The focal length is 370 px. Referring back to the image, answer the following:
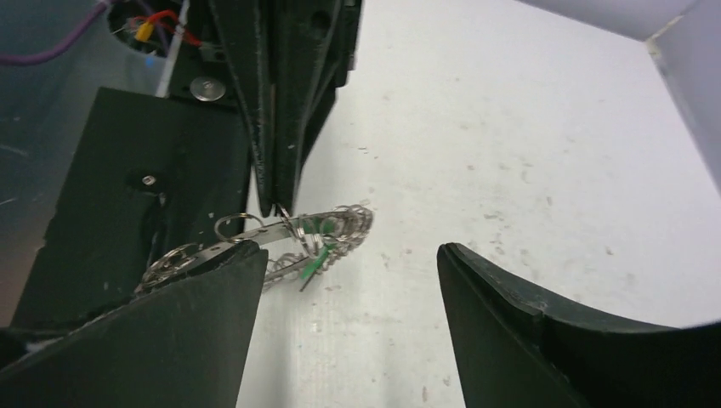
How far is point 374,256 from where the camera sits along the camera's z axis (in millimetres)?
339

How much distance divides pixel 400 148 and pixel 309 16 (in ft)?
0.91

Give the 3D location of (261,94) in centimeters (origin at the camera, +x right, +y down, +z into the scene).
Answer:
(-3.7, -4.2, 14.3)

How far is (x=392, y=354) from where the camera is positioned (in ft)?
1.00

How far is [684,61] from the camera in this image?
0.67 meters

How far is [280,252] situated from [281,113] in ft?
0.61

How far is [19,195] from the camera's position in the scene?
26.8cm

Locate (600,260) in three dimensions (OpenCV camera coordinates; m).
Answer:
(0.283, 0.067, 0.427)

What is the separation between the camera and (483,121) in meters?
0.47

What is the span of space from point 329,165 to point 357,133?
0.06 m

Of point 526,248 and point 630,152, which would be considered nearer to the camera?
point 526,248

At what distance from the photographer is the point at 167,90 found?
1.121 feet

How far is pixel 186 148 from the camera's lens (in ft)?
1.07

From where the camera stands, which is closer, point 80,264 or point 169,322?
point 169,322

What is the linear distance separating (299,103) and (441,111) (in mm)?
338

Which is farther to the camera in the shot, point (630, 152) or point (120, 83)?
point (630, 152)

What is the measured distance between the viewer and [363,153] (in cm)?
38.6

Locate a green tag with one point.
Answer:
(315,259)
